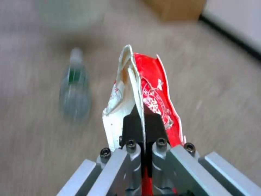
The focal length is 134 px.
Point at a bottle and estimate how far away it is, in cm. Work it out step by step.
Pixel: (74, 95)
Opposite edges: (61, 84), (88, 84)
Span in pixels = 88 − 61 = 27 px
True span ≈ 5.2 cm
Depth = focal length × true span ÷ span in pixels = 134 × 5.2 ÷ 27 = 25.8 cm
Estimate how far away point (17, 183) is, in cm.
20.0
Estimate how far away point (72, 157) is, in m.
0.236
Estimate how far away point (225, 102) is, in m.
0.404
